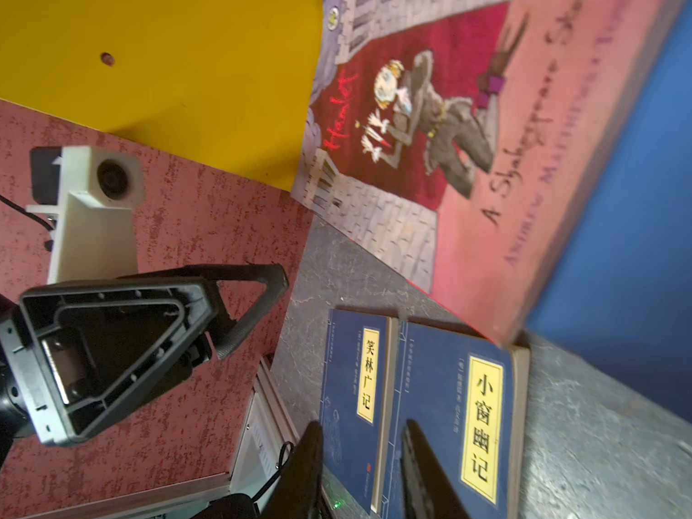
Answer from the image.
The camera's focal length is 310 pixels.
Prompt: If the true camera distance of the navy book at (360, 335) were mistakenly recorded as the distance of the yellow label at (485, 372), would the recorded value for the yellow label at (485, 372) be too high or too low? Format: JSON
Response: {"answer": "too high"}

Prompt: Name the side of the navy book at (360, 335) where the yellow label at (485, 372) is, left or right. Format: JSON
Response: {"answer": "right"}

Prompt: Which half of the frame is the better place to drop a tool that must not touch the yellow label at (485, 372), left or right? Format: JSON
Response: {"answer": "left"}

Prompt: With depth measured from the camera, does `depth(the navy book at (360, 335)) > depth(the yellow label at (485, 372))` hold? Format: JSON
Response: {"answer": "yes"}

